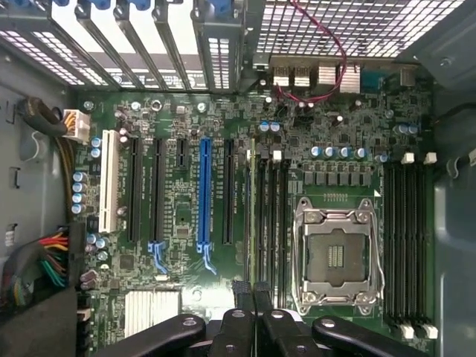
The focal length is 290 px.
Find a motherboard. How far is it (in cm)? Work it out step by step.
Pixel: (205, 193)
Opposite edges: (76, 214), (431, 216)
Size in pixels = √((431 − 76)² + (216 − 214)²) = 355 px
Physical size ≈ 31.8 cm
Depth = focal length × physical size ÷ size in pixels = 290 × 31.8 ÷ 355 = 26.0 cm
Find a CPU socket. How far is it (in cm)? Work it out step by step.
Pixel: (336, 268)
Opposite edges: (337, 209), (337, 305)
Size in pixels = 305 − 209 = 96 px
Physical size ≈ 8.4 cm
Depth = focal length × physical size ÷ size in pixels = 290 × 8.4 ÷ 96 = 25.4 cm
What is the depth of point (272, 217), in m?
0.26
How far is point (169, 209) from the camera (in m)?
0.26
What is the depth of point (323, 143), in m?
0.27
